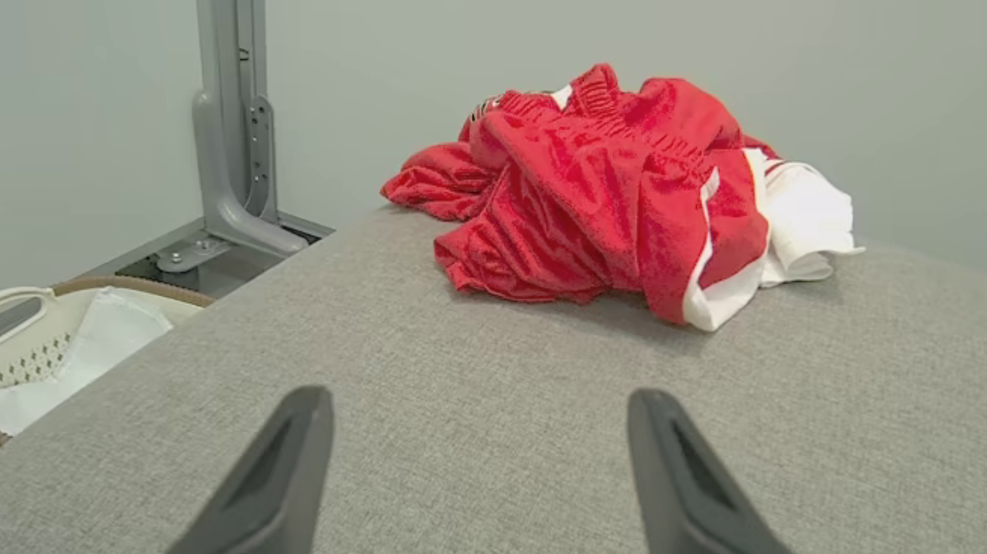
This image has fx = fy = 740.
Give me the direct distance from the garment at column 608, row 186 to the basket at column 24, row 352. My estimate is 609 mm.
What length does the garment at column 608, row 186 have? 258 mm end to end.
